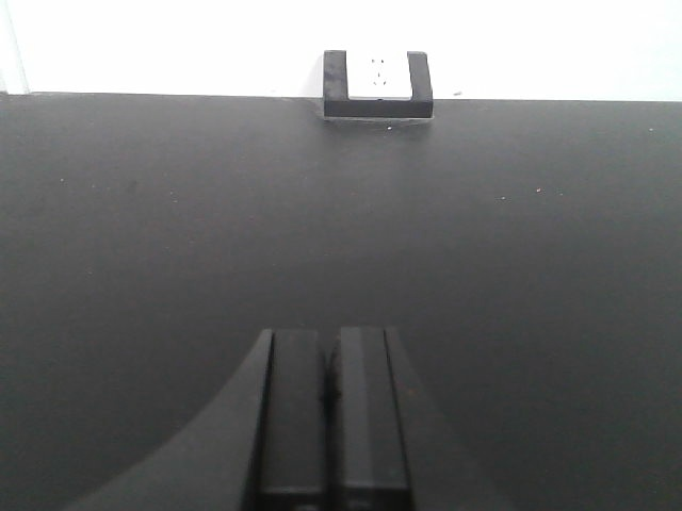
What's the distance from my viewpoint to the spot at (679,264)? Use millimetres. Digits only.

421

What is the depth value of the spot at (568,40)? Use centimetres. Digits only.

75.5

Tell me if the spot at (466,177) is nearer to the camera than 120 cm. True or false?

true

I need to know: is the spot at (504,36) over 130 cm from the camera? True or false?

false

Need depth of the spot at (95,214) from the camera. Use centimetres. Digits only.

46.6

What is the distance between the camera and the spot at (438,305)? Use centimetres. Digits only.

36.9

